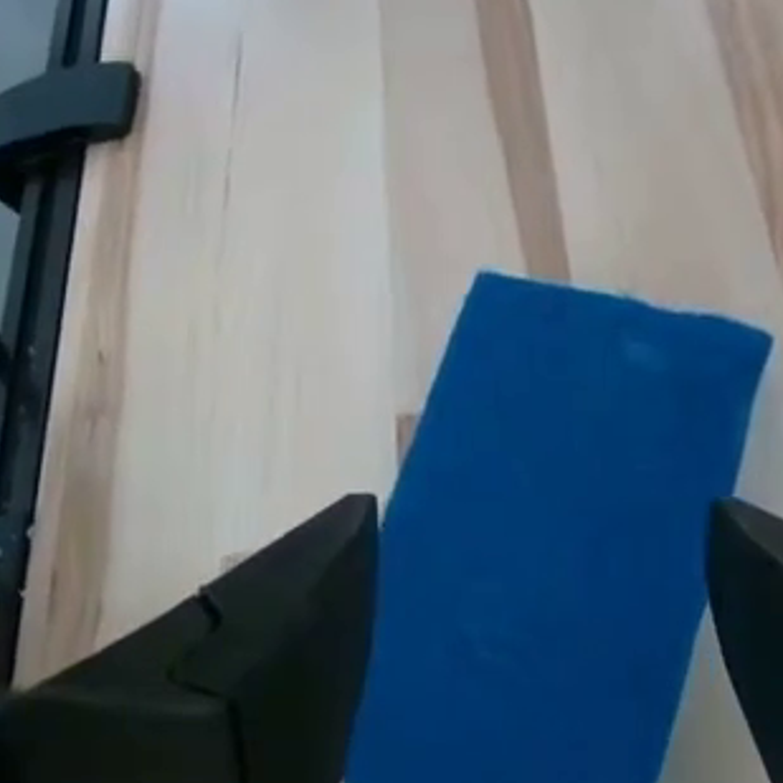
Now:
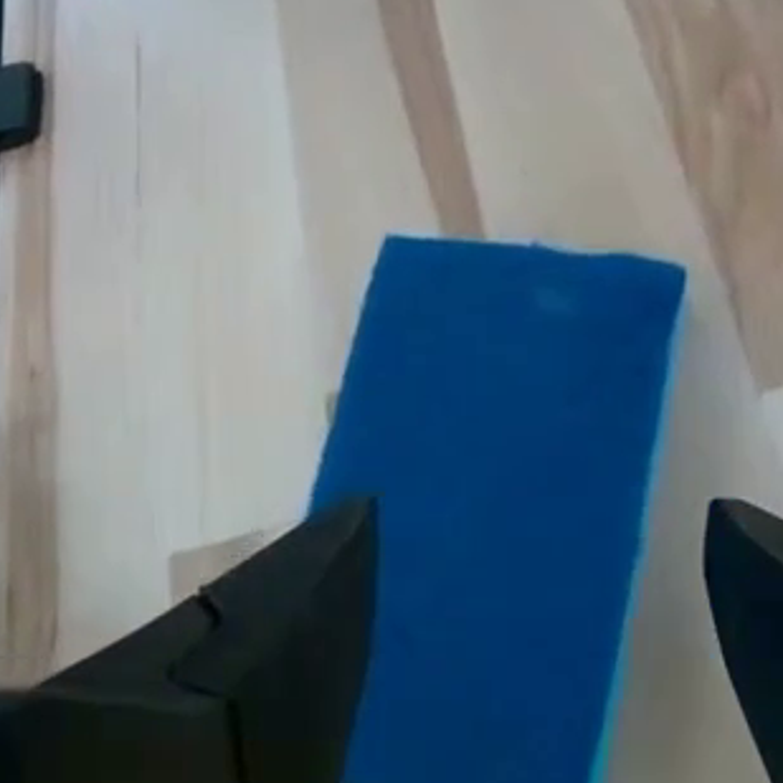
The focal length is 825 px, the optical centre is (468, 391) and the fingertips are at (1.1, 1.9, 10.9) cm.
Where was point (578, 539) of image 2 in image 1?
[645, 582]
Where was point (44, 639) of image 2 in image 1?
[86, 622]
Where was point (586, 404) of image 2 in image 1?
[664, 453]
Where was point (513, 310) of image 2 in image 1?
[599, 356]
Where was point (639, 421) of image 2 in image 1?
[712, 476]
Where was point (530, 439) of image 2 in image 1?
[606, 481]
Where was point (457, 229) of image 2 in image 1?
[544, 271]
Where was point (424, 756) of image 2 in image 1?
[467, 776]
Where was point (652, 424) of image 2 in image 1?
[727, 480]
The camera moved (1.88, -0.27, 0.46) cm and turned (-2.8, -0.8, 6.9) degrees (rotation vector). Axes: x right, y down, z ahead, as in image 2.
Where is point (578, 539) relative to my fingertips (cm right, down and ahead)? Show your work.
Match in image 1: (645, 582)
Lens distortion: small
Without the rotation = (645, 582) rotated by (2.8, 0.8, -6.9) degrees = (674, 518)
Shift in x = 674 - 578 = 96 px
Pixels from centre = 674 - 468 = 206 px
Depth = (focal length · move right - pixels from centre · move ahead) / shift = (825 · 1.88 - 206 · 0.46) / 96 = (1551 - 94.76) / 96 = 1456.24 / 96 = 15.2 cm
Right of the camera = (x - centre x) · depth / focal length = (578 - 468) · 15.2 / 825 = 2.0 cm
Down from the camera = (y - centre y) · depth / focal length = (539 - 391) · 15.2 / 825 = 2.7 cm
From the fingertips = (right, down, depth) - fingertips = (2.0, 2.7, 15.2) - (1.1, 1.9, 10.9) = (0.9, 0.8, 4.3) cm
Between the fingers? no
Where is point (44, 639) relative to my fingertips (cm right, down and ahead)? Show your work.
Match in image 1: (86, 622)
Lens distortion: small
Without the rotation = (86, 622) rotated by (2.8, 0.8, -6.9) degrees = (132, 620)
Shift in x = 132 - 44 = 88 px
Pixels from centre = 132 - 468 = -336 px
Depth = (focal length · move right - pixels from centre · move ahead) / shift = (825 · 1.88 - (-336) · 0.46) / 88 = (1551 - (-154.56)) / 88 = 1705.56 / 88 = 19.4 cm
Right of the camera = (x - centre x) · depth / focal length = (44 - 468) · 19.4 / 825 = -10.0 cm
Down from the camera = (y - centre y) · depth / focal length = (639 - 391) · 19.4 / 825 = 5.8 cm
From the fingertips = (right, down, depth) - fingertips = (-10.0, 5.8, 19.4) - (1.1, 1.9, 10.9) = (-11.1, 3.9, 8.5) cm
Between the fingers? no
